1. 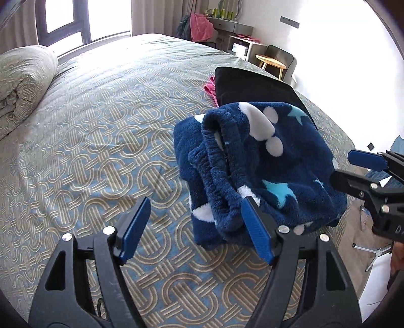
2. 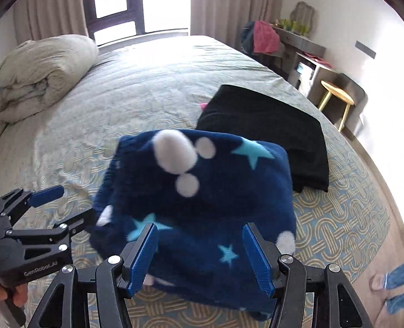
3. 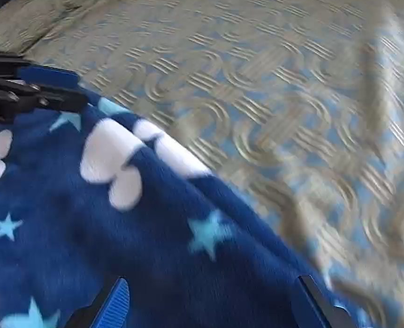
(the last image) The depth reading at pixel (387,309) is 127 mm.
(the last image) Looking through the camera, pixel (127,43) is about 358 mm away.
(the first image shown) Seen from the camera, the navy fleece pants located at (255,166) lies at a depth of 179 mm.
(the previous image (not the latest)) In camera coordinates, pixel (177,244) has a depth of 162 mm.
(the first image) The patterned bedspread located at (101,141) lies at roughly 266 mm from the camera.
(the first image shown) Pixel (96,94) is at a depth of 365 mm.
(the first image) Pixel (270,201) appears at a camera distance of 139 mm.
